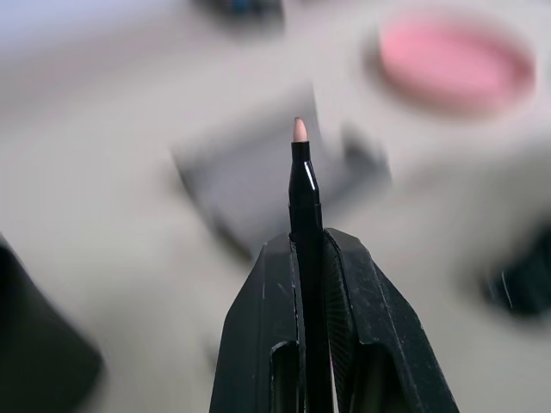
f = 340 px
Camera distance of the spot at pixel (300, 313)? Roughly 0.063 metres from the viewpoint.
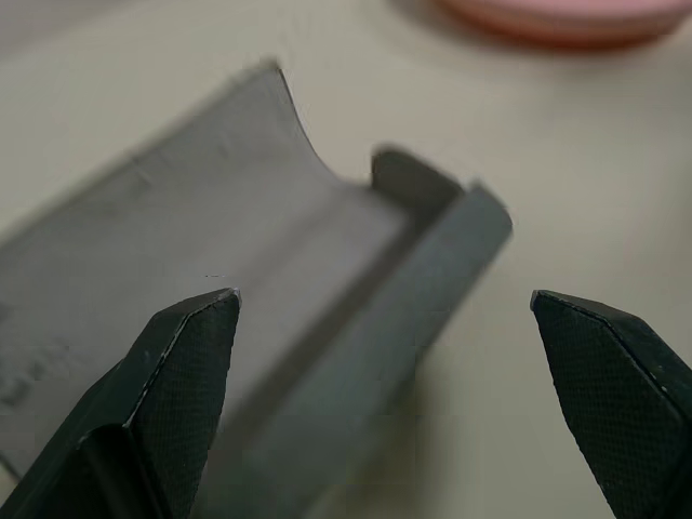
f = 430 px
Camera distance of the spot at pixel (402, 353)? Roughly 0.117 metres from the viewpoint.
